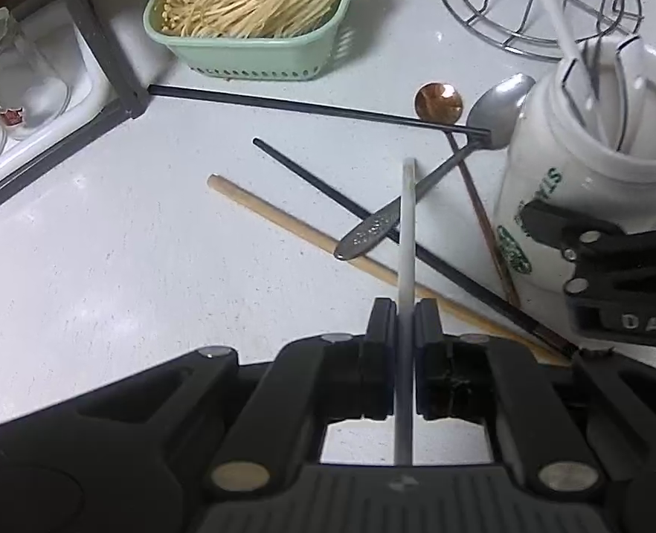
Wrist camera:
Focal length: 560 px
(1) Could you check if the copper-bowled spoon at x=439, y=102 is closer to the camera than 0.15 metres?
Solution: nope
(2) How far does the metal spoon at x=445, y=169 lie from the point of view of this shot? Reply in plain English.
Solution: About 0.332 metres.
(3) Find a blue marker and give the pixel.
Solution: No blue marker in view, so I can't say.
(4) Where in the image do you see a wooden chopstick, and how far from the camera (in metres)?
Solution: x=317, y=239, 0.323 metres
